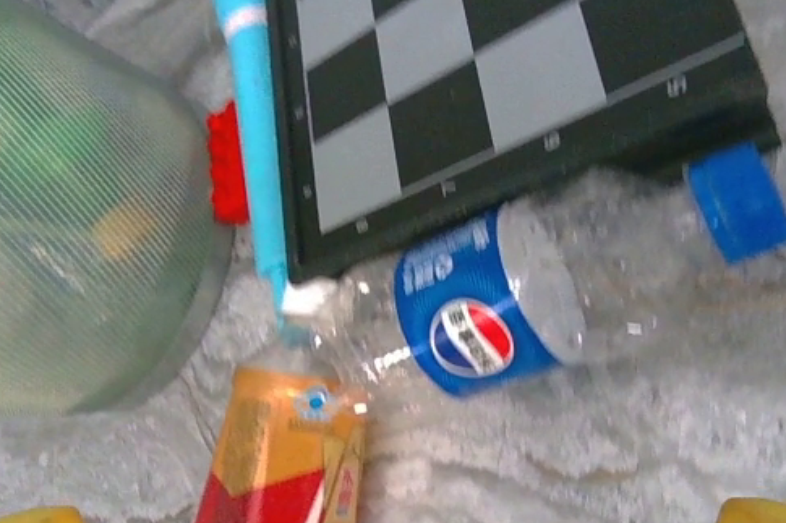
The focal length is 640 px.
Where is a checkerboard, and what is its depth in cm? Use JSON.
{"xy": [491, 52], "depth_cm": 22.5}
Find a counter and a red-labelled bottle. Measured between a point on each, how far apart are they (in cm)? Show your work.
Counter: at (589, 505), depth: about 21.7 cm
Red-labelled bottle: at (273, 505), depth: about 22.9 cm
Offset across the image: about 11.1 cm
Depth offset = 22.9 - 21.7 = 1.2 cm
Total distance = sqrt(offset across the image^2 + depth offset^2) = sqrt(11.1^2 + 1.2^2) = 11.2 cm
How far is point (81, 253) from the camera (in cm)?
28.6
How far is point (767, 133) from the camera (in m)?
0.196
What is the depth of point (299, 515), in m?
0.230
